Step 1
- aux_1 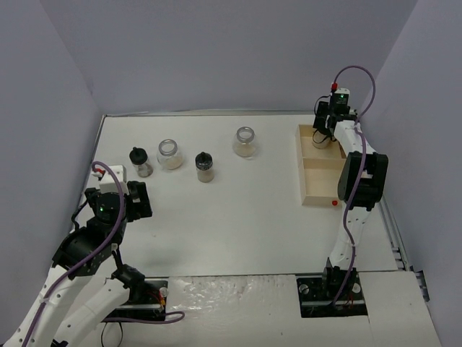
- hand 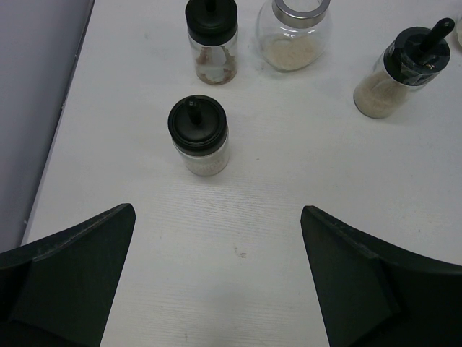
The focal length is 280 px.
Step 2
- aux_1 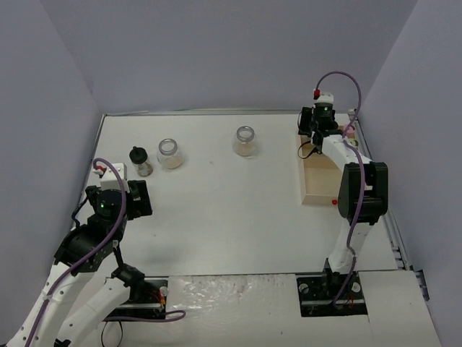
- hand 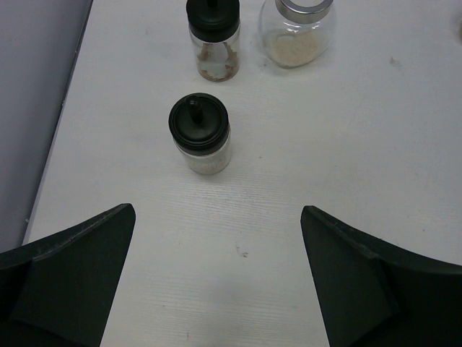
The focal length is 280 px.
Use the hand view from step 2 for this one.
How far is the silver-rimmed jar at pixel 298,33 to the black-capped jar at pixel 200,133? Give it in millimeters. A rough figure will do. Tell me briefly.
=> approx 187 mm
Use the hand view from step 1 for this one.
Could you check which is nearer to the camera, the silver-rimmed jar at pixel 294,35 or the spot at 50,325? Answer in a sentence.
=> The nearer one is the spot at 50,325.
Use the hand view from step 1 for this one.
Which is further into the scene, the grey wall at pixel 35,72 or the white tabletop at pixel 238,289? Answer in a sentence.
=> The grey wall is the more distant one.
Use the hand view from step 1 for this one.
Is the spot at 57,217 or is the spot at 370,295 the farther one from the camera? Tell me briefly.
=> The spot at 57,217.
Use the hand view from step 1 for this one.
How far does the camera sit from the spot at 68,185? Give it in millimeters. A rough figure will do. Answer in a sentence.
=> The depth is 388 mm.
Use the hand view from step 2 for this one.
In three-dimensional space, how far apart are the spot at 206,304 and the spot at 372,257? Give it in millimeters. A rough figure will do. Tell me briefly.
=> Around 305 mm.
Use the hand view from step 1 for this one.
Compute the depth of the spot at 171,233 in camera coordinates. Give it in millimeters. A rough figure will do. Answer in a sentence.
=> I'd say 369 mm.
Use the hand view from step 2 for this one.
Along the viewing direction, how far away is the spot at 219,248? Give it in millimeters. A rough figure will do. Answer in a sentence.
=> That's 360 mm.
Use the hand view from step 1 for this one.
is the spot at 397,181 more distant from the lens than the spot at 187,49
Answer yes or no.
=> no
